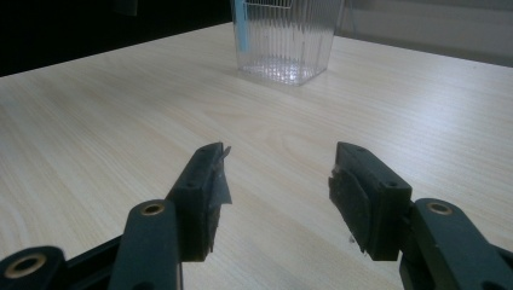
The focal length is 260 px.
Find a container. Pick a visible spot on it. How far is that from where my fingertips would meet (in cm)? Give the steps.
Where the fingertips would meet: at (276, 160), depth ≈ 11.2 cm
Container: at (283, 28), depth ≈ 28.3 cm
Forward = object depth - fingertip depth = 28.3 - 11.2 = 17.1 cm
Right of the fingertips ≈ 2.1 cm
Down from the fingertips ≈ -13.2 cm
Distance = √(forward² + right² + down²) = √(17.1² + 2.1² + (-13.2)²) = 21.7 cm
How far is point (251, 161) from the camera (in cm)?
20.7
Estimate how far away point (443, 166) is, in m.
0.197
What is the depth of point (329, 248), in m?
0.146
